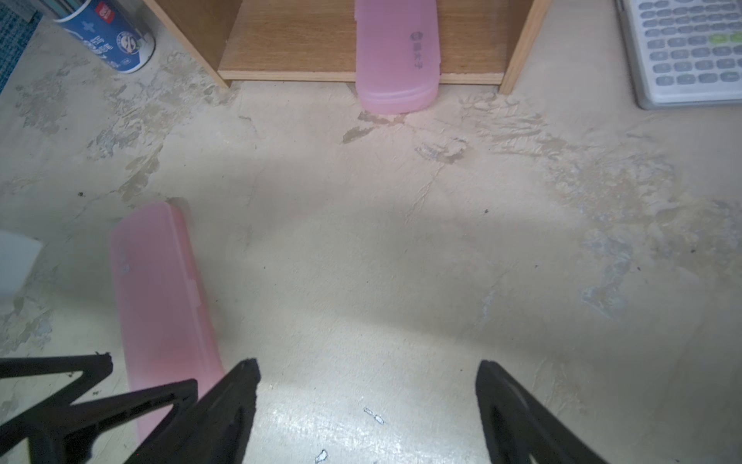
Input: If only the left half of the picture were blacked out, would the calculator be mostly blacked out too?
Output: No
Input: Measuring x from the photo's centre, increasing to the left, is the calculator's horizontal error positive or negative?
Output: Negative
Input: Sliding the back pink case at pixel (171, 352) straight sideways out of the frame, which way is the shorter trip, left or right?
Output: Left
